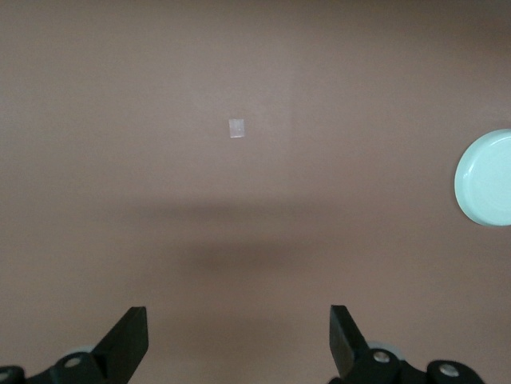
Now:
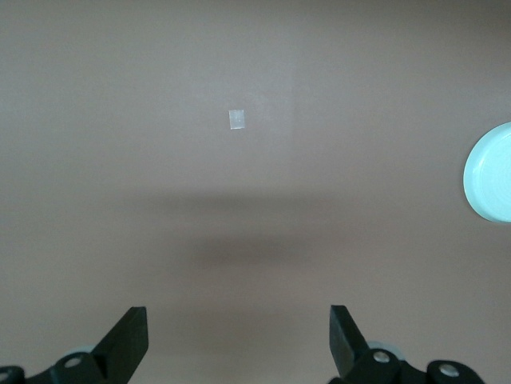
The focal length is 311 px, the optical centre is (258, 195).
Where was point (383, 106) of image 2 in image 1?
[377, 115]
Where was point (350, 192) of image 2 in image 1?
[346, 198]
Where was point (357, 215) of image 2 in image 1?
[353, 220]
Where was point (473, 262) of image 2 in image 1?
[465, 265]
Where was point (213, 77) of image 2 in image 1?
[214, 87]
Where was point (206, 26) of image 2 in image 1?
[207, 38]
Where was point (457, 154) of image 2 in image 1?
[448, 161]
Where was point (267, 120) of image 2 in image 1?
[266, 129]
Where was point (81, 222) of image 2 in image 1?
[83, 229]
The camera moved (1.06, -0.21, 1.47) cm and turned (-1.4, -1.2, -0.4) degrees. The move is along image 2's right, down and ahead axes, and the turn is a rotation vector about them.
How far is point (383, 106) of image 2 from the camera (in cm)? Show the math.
Same point in image 1: (377, 115)
Lens distortion: small
With the camera's turn undone = (377, 115) rotated by (1.4, 1.2, 0.4) degrees = (386, 107)
Shift in x = 386 − 383 = 3 px, too small to triangulate
Estimated depth ≈ 51.5 cm
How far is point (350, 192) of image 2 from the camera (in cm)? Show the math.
Same point in image 1: (346, 198)
Lens distortion: small
With the camera's turn undone = (346, 198) rotated by (1.4, 1.2, 0.4) degrees = (353, 191)
Shift in x = 353 − 350 = 3 px, too small to triangulate
Estimated depth ≈ 53.9 cm
